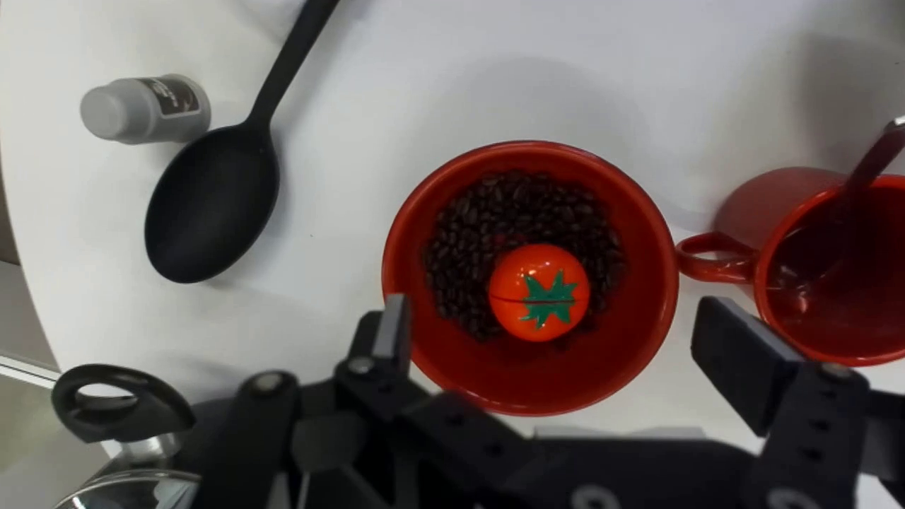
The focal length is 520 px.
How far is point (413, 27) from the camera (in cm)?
31.7
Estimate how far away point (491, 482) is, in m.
0.078
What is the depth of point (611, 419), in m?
0.373
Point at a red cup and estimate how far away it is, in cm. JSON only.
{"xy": [792, 205], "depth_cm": 23.9}
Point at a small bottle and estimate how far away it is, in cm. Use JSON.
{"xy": [162, 107], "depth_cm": 31.5}
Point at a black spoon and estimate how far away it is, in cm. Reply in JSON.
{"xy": [212, 201], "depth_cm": 34.3}
